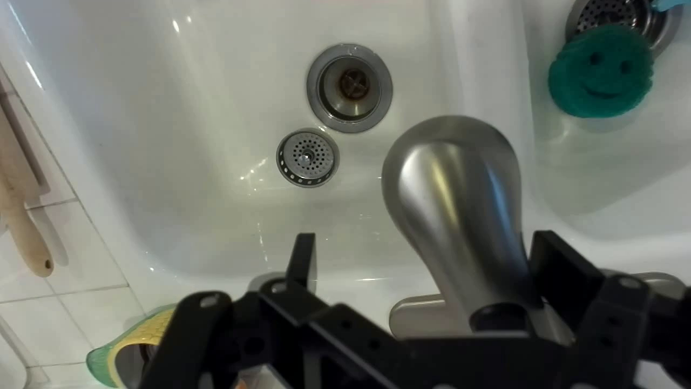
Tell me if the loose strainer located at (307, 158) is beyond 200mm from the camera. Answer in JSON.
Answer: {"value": true}
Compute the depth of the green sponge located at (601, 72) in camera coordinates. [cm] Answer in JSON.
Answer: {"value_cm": 42.9}
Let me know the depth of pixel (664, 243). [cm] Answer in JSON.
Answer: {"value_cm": 33.0}
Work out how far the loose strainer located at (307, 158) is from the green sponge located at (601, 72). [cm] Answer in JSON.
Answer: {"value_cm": 35.8}
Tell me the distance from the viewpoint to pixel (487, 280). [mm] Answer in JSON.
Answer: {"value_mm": 142}
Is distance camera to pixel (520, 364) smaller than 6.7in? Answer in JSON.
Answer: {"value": true}
